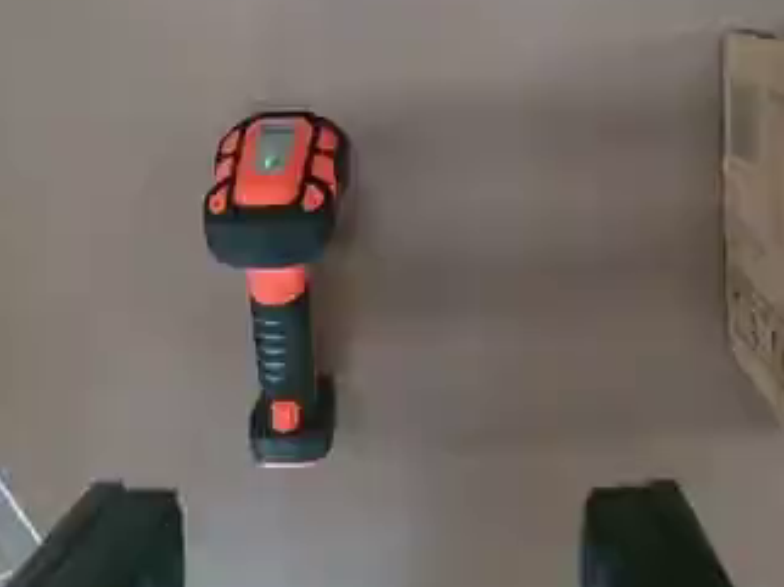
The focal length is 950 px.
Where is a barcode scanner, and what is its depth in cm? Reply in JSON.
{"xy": [281, 164], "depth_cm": 51.3}
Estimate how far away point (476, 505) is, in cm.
62.7
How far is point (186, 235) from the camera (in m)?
0.58
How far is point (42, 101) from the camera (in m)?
0.56
